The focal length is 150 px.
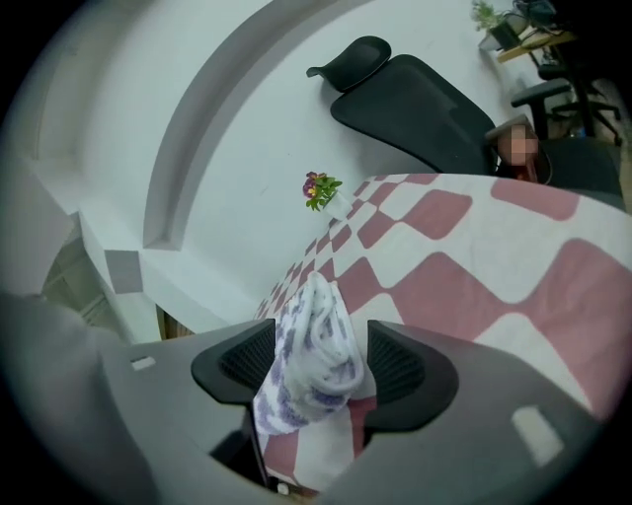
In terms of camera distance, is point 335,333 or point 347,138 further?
point 347,138

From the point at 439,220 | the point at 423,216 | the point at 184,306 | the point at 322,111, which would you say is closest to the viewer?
the point at 439,220

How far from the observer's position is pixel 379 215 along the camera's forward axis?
0.26 metres

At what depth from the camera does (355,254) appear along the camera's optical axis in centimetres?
24.4

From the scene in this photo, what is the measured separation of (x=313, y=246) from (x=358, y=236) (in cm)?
27.3

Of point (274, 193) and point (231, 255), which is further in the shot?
point (231, 255)

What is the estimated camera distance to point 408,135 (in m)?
0.30

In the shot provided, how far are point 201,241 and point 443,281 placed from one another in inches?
35.35

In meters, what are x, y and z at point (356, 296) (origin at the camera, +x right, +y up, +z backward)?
(0.048, -0.061, -0.177)

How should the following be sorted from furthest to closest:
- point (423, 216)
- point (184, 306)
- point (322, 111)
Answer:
point (184, 306), point (322, 111), point (423, 216)

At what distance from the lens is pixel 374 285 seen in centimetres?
16.2

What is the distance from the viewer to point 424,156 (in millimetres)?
294

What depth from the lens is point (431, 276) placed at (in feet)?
0.35

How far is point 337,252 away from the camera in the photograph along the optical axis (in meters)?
0.32

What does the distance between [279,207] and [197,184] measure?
16.29 inches

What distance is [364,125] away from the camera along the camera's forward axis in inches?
12.20

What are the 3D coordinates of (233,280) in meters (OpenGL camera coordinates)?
(-0.462, -0.182, -0.745)

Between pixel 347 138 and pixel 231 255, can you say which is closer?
pixel 347 138

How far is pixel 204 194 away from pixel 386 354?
797 millimetres

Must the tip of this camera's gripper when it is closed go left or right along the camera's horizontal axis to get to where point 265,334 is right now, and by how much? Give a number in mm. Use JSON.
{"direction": "left", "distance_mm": 24}

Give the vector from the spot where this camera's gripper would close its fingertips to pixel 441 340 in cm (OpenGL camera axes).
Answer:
(6.4, 1.0, 5.6)

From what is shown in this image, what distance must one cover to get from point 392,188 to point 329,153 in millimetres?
337

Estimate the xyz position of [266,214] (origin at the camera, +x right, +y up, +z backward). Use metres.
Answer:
(-0.215, 0.137, -0.594)

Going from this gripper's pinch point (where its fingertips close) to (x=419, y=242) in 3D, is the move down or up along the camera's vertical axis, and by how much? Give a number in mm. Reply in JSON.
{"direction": "up", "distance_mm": 59}

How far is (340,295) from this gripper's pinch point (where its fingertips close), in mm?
102

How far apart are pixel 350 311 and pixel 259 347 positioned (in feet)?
0.41

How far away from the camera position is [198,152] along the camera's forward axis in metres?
0.48
